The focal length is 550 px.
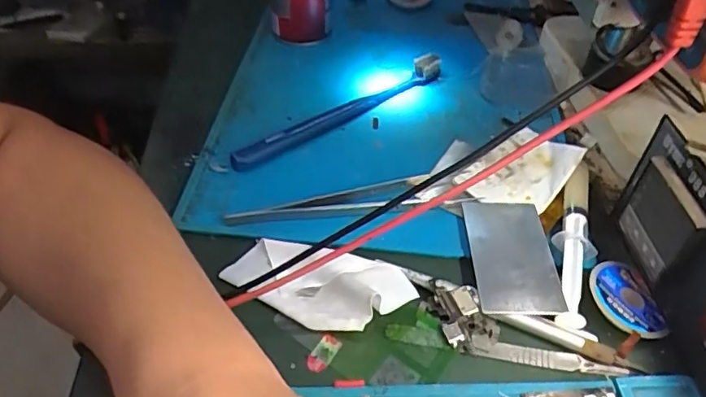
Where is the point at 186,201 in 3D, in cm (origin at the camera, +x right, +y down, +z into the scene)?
(-10.2, 0.2, 33.6)

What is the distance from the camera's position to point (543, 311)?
28.0 centimetres

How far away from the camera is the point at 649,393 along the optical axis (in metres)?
0.257

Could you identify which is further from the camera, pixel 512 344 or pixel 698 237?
pixel 512 344

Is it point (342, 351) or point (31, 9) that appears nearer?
point (342, 351)

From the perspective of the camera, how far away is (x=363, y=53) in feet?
1.493

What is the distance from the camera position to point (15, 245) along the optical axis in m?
0.248

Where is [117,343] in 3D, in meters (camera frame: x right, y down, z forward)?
(-0.086, 0.053, 0.200)

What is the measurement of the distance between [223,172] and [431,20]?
23.4cm

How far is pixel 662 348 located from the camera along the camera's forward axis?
0.914 feet

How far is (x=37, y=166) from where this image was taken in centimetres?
27.1

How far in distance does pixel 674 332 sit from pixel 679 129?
0.101 m

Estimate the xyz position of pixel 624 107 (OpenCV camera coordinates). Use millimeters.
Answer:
(185, -62, 373)

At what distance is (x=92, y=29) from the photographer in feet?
2.790

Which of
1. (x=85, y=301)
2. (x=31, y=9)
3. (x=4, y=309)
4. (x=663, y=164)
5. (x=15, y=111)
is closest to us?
(x=85, y=301)

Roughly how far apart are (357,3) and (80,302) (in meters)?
0.369

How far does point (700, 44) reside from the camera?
0.657 ft

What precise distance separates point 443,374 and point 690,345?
12.1 centimetres

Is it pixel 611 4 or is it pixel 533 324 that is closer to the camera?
pixel 533 324

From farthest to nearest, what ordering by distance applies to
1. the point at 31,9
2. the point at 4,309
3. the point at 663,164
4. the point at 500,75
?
the point at 4,309, the point at 31,9, the point at 500,75, the point at 663,164

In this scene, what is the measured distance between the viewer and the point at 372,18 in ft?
1.706

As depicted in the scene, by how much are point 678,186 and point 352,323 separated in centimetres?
16.7
